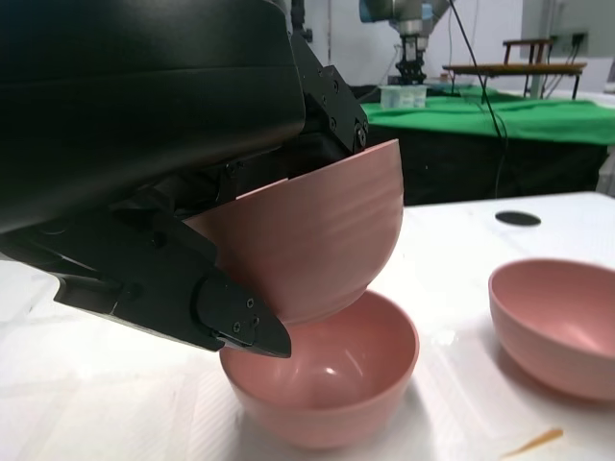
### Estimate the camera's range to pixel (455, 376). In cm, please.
27.4 centimeters.

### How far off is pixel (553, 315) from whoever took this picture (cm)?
30.5 centimeters.

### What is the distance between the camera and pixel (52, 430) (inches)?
9.5 inches.

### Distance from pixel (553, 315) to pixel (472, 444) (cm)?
14.2 centimeters.

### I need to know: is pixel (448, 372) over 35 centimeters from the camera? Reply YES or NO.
NO.

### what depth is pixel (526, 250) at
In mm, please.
451 millimeters.

